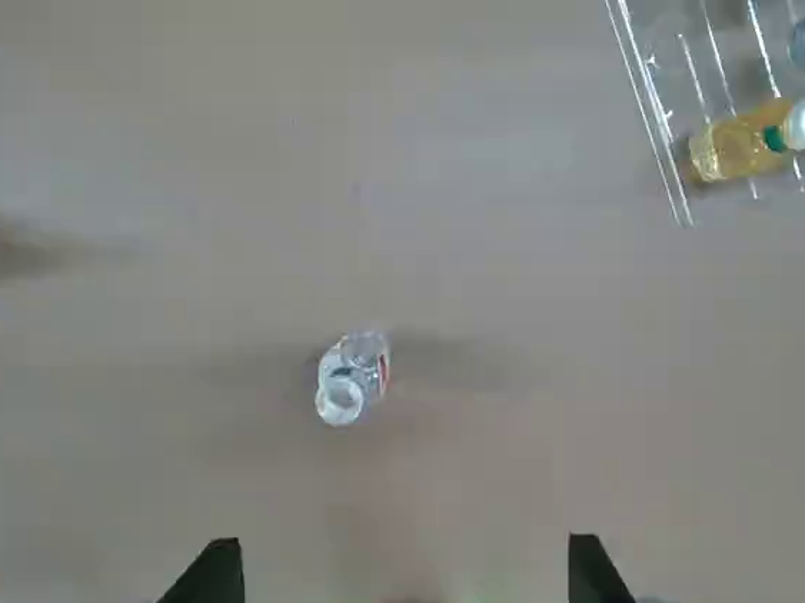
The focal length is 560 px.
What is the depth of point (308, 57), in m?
0.608
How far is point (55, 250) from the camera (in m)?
0.650
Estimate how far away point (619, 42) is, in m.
0.604
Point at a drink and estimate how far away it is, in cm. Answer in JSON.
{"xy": [751, 143], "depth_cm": 51.1}
